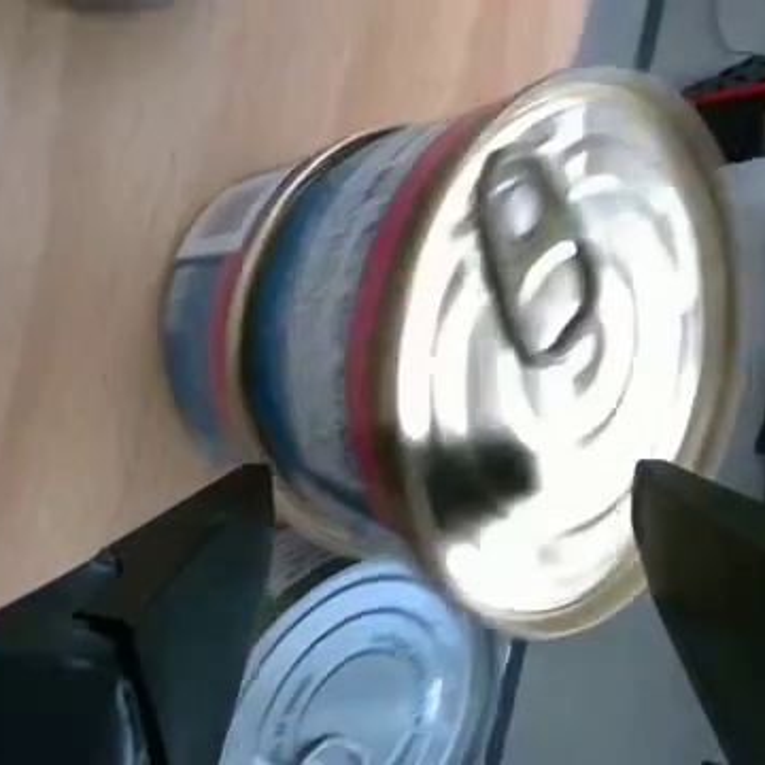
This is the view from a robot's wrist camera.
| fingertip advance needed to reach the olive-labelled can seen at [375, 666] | 30 mm |
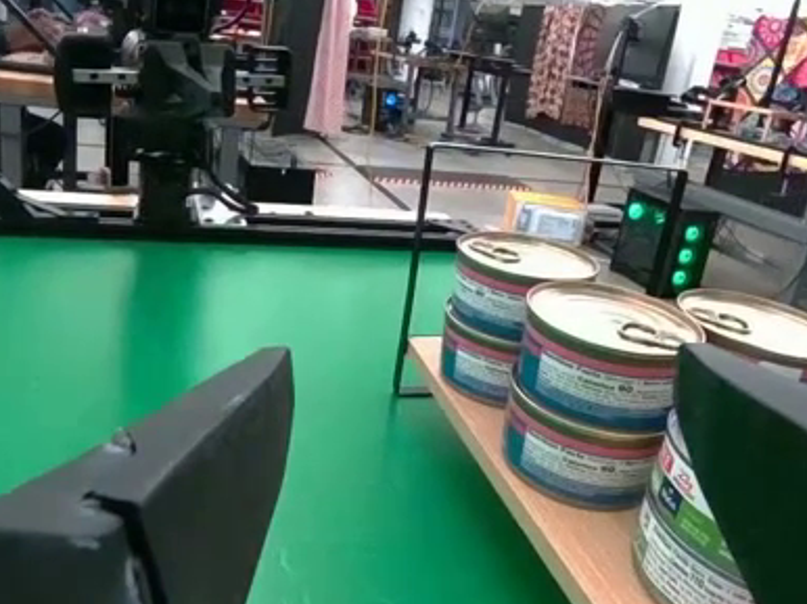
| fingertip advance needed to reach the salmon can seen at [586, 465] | 168 mm |
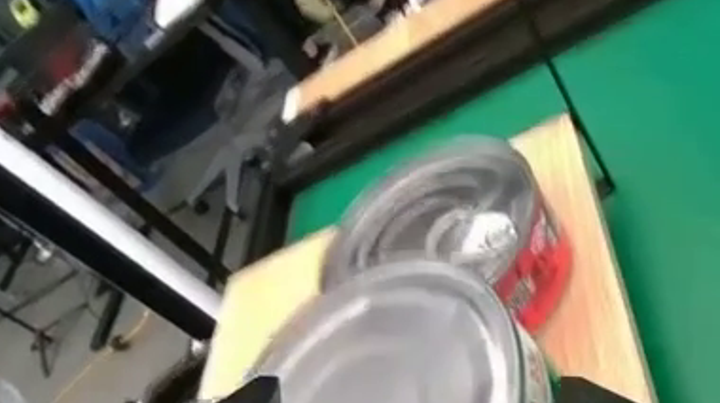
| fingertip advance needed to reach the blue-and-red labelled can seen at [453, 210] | 111 mm |
